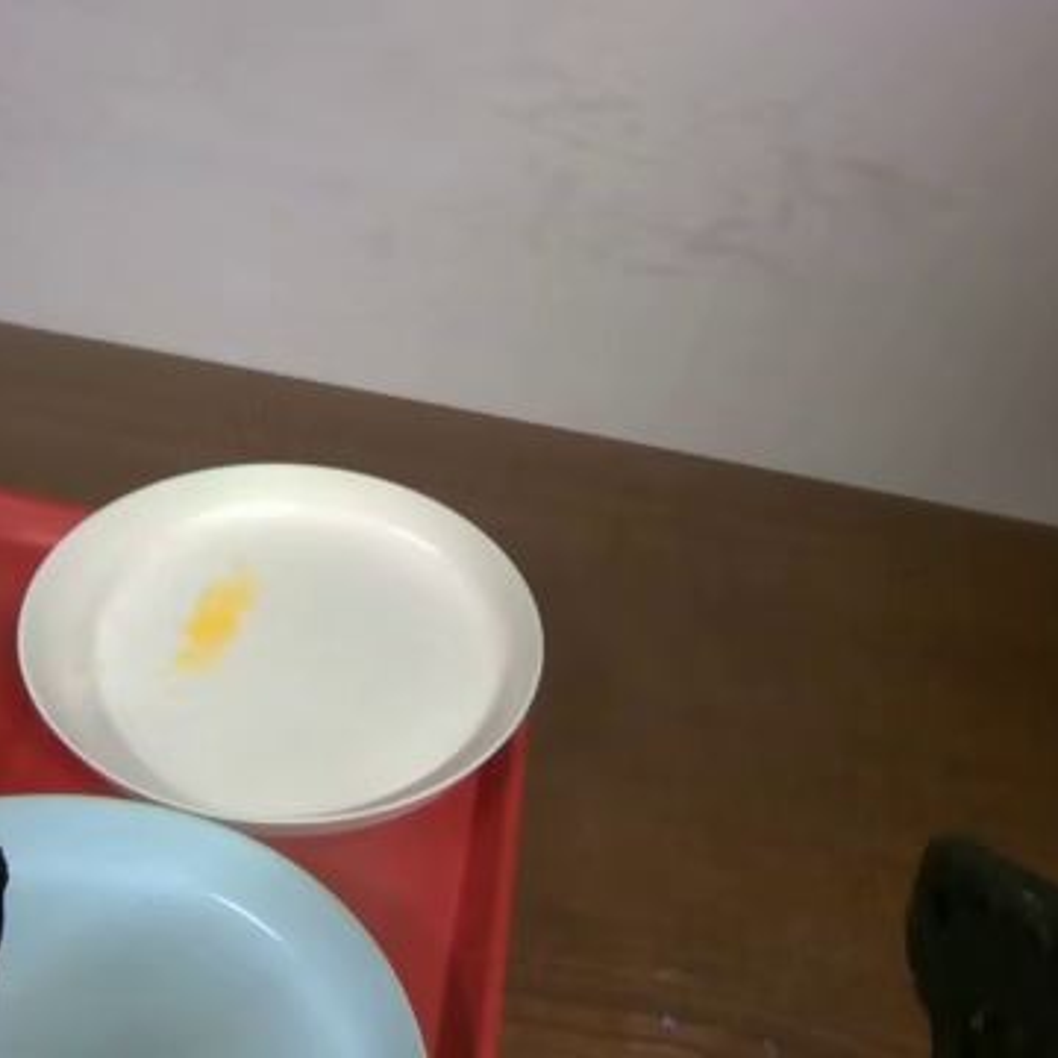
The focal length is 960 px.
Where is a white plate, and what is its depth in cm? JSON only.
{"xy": [286, 633], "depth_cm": 36.9}
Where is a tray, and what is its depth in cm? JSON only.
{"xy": [421, 868], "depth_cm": 29.6}
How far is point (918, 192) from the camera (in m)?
0.54
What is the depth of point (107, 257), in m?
0.60
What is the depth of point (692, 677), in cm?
41.3
